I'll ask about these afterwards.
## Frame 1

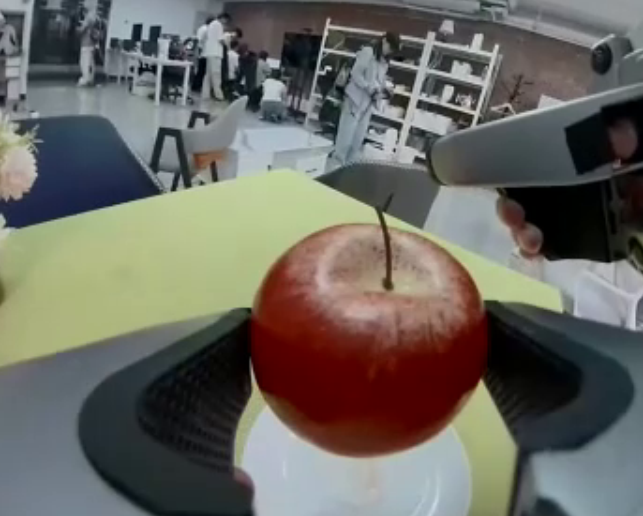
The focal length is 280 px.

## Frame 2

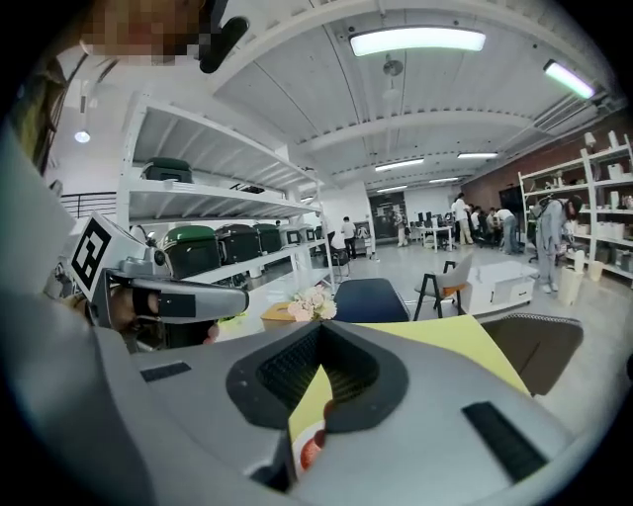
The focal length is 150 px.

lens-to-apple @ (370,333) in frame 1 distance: 6 cm
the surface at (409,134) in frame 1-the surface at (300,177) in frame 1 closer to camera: The surface at (300,177) in frame 1
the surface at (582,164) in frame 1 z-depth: 7 cm
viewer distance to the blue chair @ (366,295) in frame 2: 76 cm
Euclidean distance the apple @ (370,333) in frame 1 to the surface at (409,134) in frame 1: 450 cm
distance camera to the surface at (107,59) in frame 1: 437 cm
